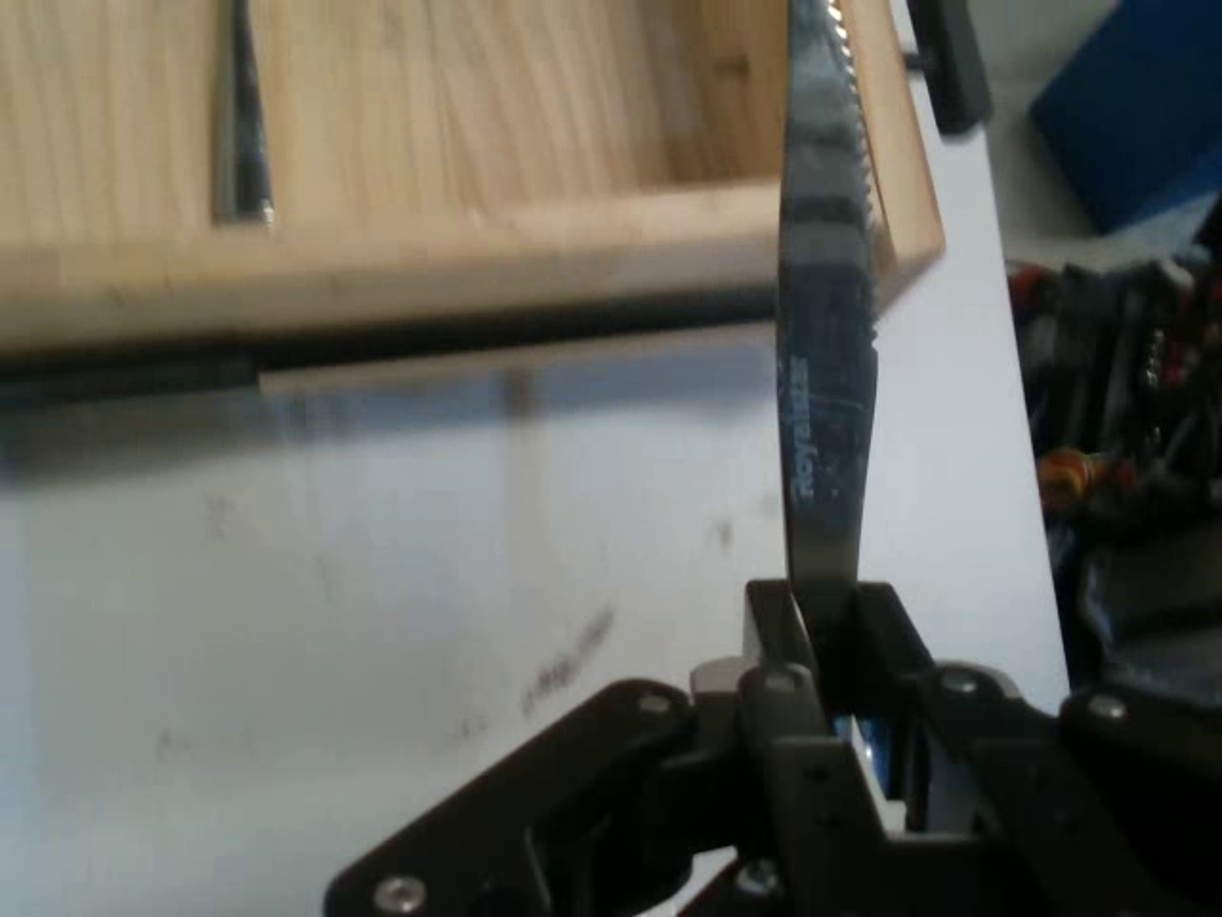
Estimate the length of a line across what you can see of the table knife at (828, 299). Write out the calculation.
Actual size ≈ 1.4 cm
Edge pixels: (778, 299), (873, 299)
Apparent size = 873 − 778 = 95 px
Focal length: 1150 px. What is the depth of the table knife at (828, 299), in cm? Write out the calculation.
Distance = focal length × actual size ÷ apparent size = 1150 × 1.4 ÷ 95 = 16.9 cm
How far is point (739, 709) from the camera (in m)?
0.14
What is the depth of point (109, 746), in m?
0.37
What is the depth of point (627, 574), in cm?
41.4
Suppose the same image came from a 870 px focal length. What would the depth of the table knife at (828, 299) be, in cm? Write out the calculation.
Distance = focal length × actual size ÷ apparent size = 870 × 1.4 ÷ 95 = 12.8 cm
